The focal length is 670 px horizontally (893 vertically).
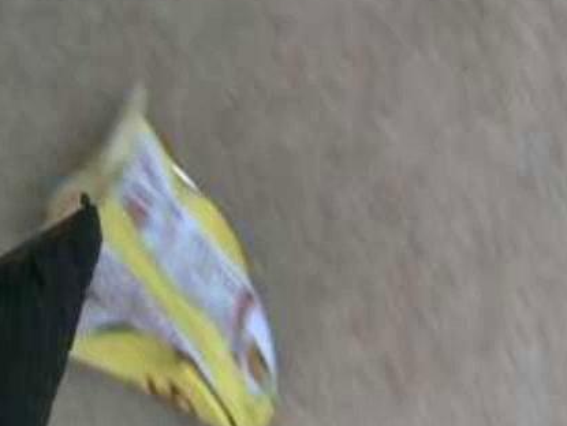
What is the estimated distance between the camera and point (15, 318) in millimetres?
92

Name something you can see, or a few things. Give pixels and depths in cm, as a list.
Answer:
- crumpled yellow snack wrapper (178, 276): 22.7 cm

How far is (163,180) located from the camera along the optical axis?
0.751 feet

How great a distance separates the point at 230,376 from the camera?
0.774 ft

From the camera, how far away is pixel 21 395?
0.09 metres
